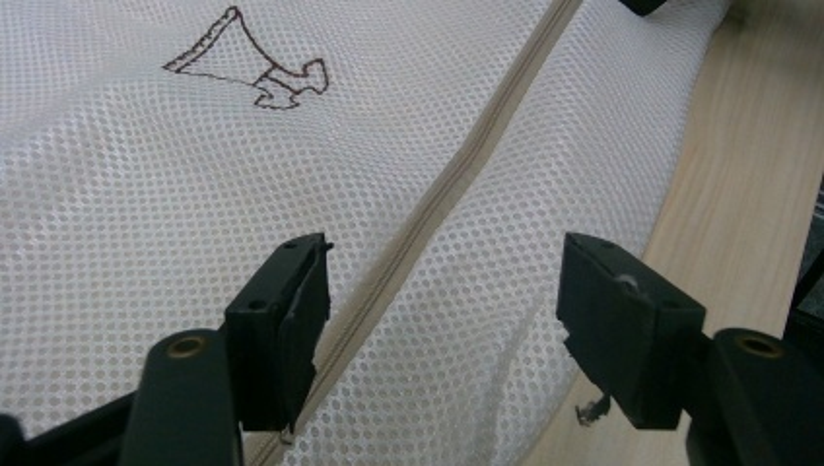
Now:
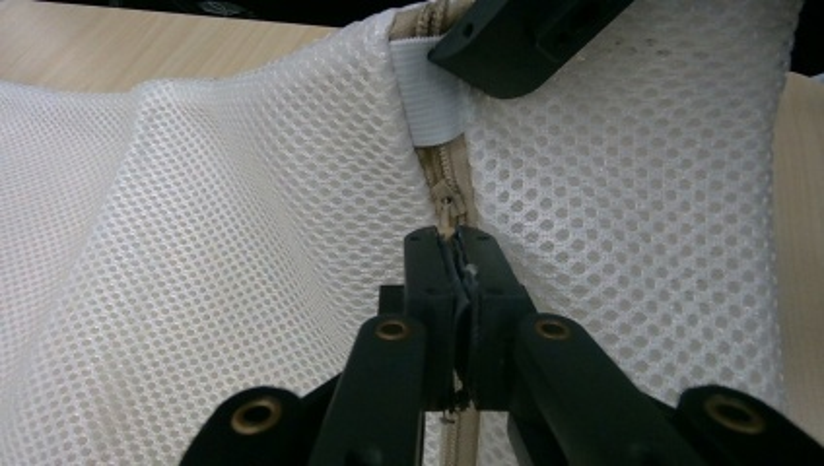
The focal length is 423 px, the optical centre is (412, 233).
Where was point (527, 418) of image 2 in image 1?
on the gripper
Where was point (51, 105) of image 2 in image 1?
out of view
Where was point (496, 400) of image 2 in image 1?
on the gripper
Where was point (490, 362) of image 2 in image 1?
on the gripper
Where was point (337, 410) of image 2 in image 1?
on the gripper
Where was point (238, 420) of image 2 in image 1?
on the gripper
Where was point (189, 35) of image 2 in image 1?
out of view
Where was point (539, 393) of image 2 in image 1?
on the gripper
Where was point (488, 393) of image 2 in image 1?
on the gripper
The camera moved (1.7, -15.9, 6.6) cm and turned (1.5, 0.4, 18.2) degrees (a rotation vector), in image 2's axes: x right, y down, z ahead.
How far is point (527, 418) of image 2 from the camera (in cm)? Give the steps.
Match in image 1: it moves with the camera, so can't triangulate
Estimated depth ~ 6.4 cm
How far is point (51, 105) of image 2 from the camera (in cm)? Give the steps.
Match in image 1: out of view, so can't triangulate
Estimated depth ~ 25.6 cm
